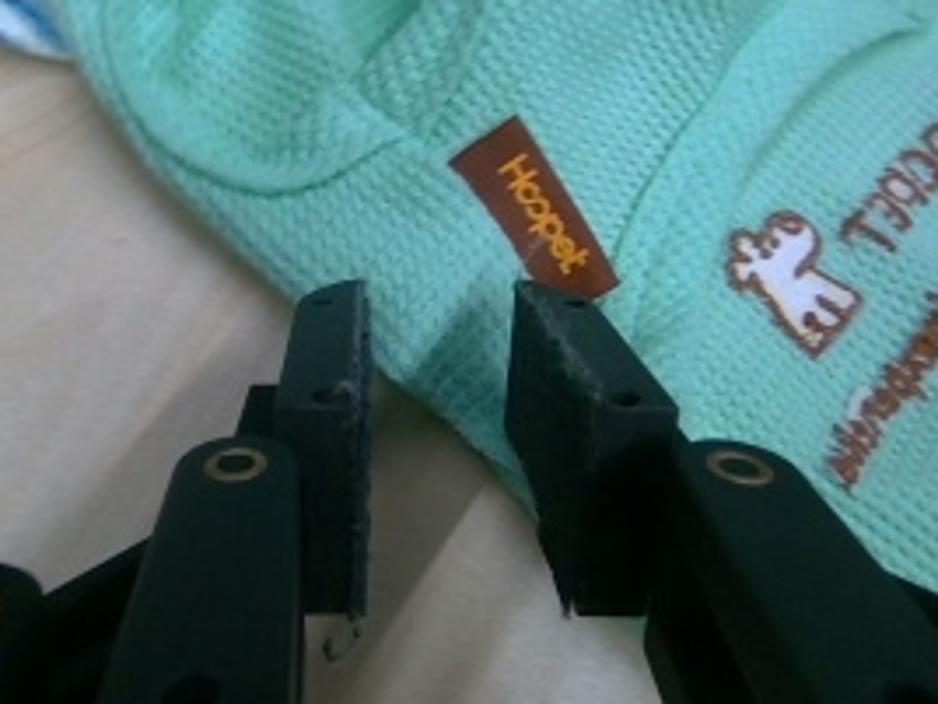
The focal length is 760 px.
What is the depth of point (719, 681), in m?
0.062
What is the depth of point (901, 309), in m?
0.133
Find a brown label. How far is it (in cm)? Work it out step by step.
Pixel: (512, 176)
Endpoints: (484, 140), (593, 295)
Size in pixels = √((593 - 484)² + (295 - 140)²) = 189 px
Physical size ≈ 2.8 cm
Distance = focal length · physical size / size in pixels = 760 · 2.8 / 189 = 11.3 cm
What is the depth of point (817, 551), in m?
0.059
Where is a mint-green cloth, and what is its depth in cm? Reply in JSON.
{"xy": [803, 78], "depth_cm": 13.6}
